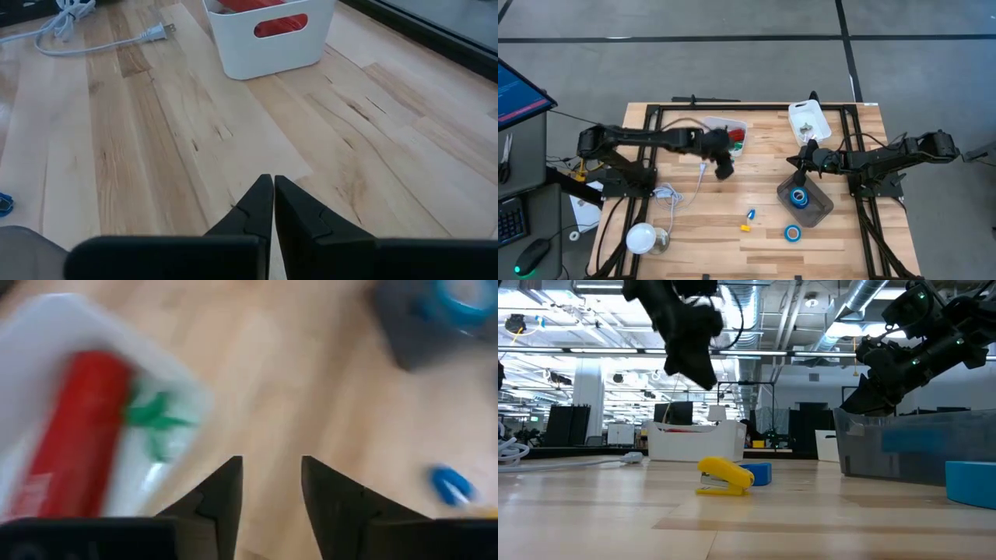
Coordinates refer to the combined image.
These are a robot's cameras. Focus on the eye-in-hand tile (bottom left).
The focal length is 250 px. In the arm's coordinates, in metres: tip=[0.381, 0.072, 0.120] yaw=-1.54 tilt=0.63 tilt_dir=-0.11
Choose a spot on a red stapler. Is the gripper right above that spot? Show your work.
Red stapler: at (78, 438)
Spot straight below the gripper: (247, 482)
Error right in the picture ≈ -0.121 m
Error up in the picture ≈ 0.025 m
Picture right, in the arm's axes = (cos(yaw), sin(yaw)) = (cos(-1.54), sin(-1.54)) = (0.031, -1.000)
Picture up, in the arm's axes = (-sin(yaw), cos(yaw)) = (1.000, 0.031)
Move = error right × picture right + error up × picture up = -0.121 × (0.031, -1.000) + 0.025 × (1.000, 0.031) = (0.021, 0.122) m
Target = tip + move = (0.381, 0.072) + (0.021, 0.122) = (0.402, 0.194) m
Length of the move = √(0.021² + 0.122²) = 0.124 m
Lined up (within 0.02 m)? 0.124 ≥ 0.02, so no
